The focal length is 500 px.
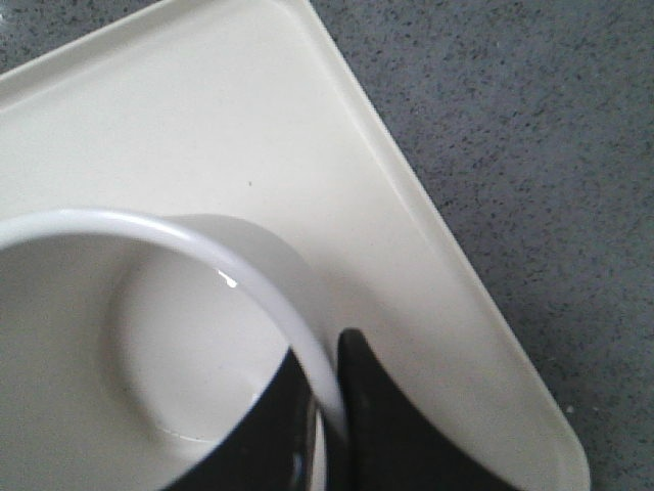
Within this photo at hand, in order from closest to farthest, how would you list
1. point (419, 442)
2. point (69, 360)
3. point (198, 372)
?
1. point (419, 442)
2. point (69, 360)
3. point (198, 372)

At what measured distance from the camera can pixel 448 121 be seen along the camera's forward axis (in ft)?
0.83

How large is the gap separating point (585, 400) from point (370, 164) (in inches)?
5.85

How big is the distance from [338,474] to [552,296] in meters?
0.19

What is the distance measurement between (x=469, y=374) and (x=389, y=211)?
0.08 metres

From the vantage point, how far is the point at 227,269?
0.09 metres

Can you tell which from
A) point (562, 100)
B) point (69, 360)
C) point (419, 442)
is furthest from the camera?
point (562, 100)

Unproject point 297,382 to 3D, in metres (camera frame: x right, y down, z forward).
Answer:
(-0.005, 0.027, 0.090)

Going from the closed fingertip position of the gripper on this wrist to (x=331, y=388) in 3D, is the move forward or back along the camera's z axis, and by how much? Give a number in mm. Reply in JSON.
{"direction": "back", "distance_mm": 25}

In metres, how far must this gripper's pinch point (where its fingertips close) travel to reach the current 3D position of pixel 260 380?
0.06

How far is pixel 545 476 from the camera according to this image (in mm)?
225

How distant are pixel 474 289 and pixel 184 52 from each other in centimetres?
18.2

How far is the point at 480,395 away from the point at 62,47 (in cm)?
25.2

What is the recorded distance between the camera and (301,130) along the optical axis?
9.76 inches

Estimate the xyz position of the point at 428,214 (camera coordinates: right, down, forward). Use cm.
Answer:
(4.9, -0.9, 23.7)

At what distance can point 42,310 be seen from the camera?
135 mm

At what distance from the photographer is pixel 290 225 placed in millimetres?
240

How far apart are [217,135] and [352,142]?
6.6 centimetres

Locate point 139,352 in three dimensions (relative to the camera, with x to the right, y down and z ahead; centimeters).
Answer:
(-6.1, 3.9, 16.9)

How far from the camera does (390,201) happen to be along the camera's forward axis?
0.24 metres

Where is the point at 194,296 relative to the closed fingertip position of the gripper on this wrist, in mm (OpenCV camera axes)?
(-46, -11, 53)

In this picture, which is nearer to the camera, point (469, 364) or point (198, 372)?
point (198, 372)

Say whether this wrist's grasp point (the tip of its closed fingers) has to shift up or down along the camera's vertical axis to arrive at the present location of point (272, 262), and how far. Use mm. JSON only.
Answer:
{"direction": "up", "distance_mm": 20}

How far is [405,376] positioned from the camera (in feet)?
0.76

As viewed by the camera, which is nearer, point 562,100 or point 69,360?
point 69,360

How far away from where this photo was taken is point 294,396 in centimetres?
8.5

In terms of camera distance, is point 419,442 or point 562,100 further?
point 562,100
